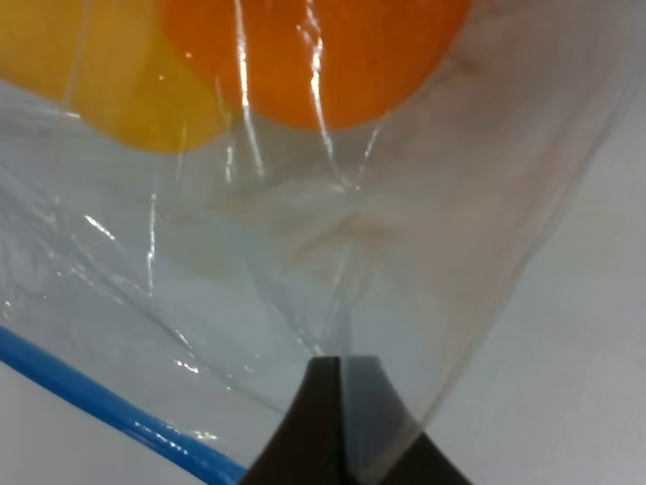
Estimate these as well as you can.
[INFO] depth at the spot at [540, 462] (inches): 6.2
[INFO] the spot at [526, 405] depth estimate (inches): 6.2
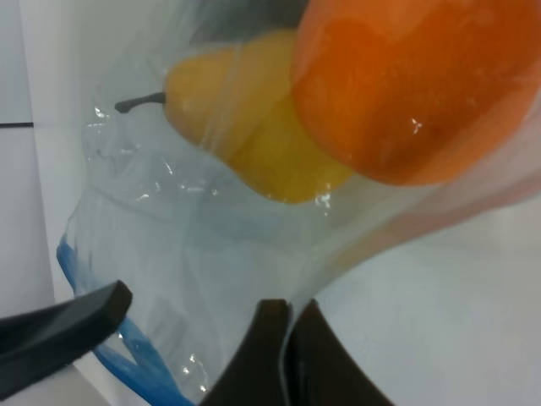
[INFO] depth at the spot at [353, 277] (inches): 9.2
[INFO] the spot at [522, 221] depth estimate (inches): 6.7
